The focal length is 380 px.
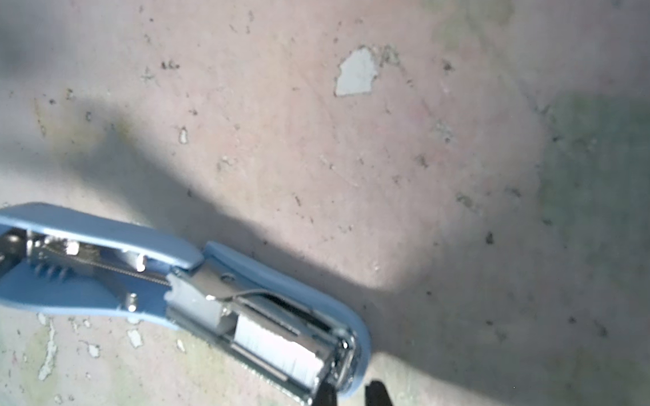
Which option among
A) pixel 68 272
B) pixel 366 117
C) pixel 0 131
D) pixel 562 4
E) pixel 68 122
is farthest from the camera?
pixel 0 131

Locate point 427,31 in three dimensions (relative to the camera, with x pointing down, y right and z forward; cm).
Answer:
(-3.6, 2.3, 8.4)

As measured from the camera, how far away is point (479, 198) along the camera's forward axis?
0.288 ft

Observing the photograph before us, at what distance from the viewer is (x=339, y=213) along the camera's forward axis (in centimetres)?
10.5

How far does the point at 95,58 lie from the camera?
13.2 cm

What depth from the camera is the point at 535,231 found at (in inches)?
3.32

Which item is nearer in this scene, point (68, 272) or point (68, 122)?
point (68, 272)

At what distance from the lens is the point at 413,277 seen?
0.100 metres

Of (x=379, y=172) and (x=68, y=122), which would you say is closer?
(x=379, y=172)

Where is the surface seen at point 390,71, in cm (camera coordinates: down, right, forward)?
(-2.9, 1.6, 8.9)

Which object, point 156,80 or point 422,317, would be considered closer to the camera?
point 422,317

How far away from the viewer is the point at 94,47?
0.130 metres

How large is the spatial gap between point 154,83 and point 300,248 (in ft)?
0.220

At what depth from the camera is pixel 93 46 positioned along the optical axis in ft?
0.428

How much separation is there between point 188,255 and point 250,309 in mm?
23

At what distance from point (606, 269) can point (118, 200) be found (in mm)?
149

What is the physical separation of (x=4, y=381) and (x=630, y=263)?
286mm

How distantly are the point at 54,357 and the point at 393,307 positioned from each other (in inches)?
6.83

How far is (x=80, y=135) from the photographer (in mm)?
145

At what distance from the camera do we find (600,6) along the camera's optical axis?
69 millimetres

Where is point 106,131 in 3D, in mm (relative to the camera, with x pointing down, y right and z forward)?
(-24, -76, 138)

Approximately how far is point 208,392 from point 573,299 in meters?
0.125

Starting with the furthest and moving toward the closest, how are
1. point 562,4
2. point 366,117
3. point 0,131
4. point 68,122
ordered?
1. point 0,131
2. point 68,122
3. point 366,117
4. point 562,4
